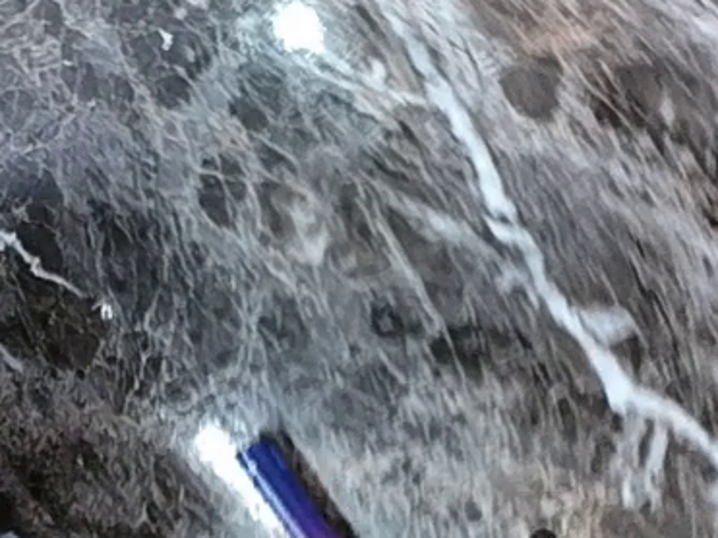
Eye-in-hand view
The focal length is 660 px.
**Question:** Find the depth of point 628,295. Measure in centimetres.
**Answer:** It's roughly 14.9 cm from the lens.

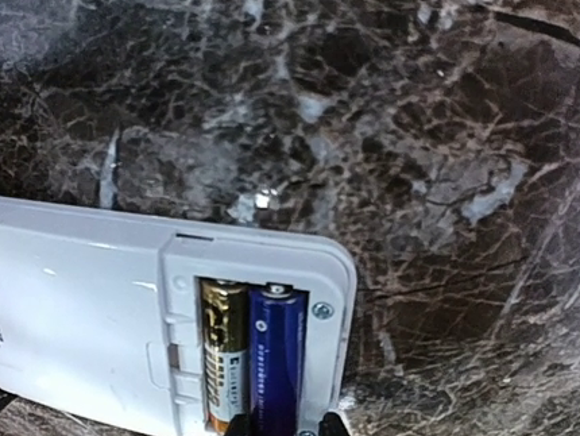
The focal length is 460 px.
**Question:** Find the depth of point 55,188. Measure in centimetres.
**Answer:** It's roughly 9.9 cm from the lens.

